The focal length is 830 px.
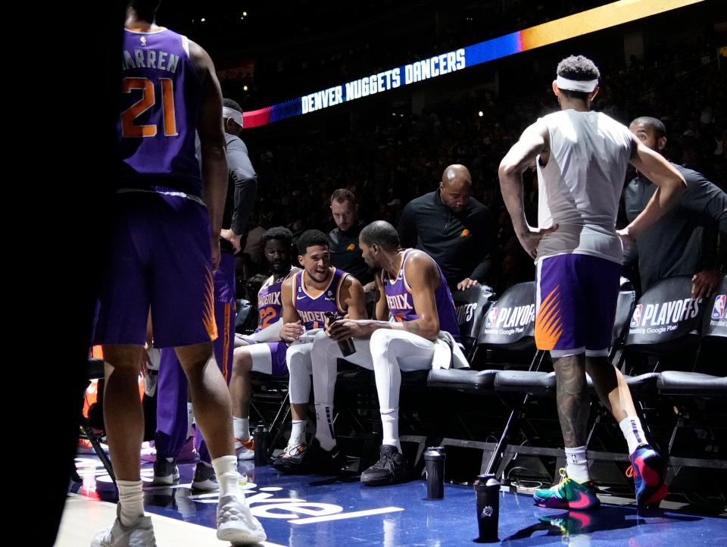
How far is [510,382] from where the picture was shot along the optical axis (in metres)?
3.80

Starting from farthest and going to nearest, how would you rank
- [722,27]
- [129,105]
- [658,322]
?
[722,27]
[658,322]
[129,105]

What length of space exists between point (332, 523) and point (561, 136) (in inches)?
72.7

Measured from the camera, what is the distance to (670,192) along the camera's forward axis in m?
3.55

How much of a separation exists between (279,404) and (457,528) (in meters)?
3.39

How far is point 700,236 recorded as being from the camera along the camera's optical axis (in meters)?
4.46

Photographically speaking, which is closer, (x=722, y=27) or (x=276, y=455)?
(x=276, y=455)

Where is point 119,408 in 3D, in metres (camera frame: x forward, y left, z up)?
(2.36, 0.69, -0.38)

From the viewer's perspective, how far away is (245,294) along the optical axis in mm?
8195

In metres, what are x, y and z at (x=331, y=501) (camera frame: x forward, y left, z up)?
(3.83, 0.15, -1.05)

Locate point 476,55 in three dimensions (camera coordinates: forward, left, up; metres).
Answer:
(15.02, -2.04, 3.92)

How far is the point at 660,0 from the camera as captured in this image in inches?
478

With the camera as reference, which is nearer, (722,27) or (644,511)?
(644,511)

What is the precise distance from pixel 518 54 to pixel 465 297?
37.0 feet

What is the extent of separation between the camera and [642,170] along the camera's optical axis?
3684mm

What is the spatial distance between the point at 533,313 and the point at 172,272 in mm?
2565

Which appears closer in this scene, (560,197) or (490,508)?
(490,508)

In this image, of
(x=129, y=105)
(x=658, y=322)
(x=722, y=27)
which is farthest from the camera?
(x=722, y=27)

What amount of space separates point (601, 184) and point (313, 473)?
2.31 metres

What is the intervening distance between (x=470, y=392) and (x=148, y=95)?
2273mm

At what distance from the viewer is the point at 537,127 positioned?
137 inches

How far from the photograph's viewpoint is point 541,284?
351 cm

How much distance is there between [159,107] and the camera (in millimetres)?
2527
